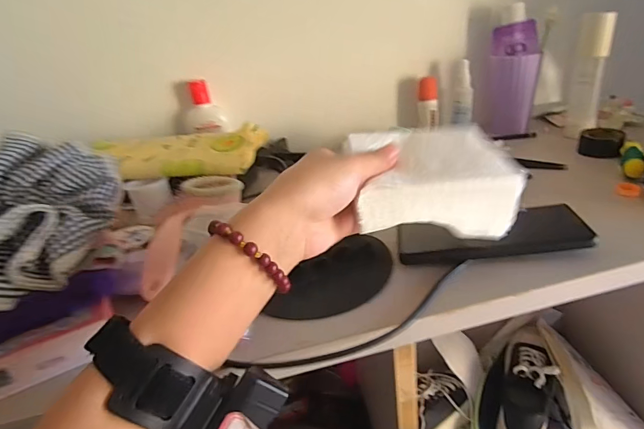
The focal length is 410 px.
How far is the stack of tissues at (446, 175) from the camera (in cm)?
33.0
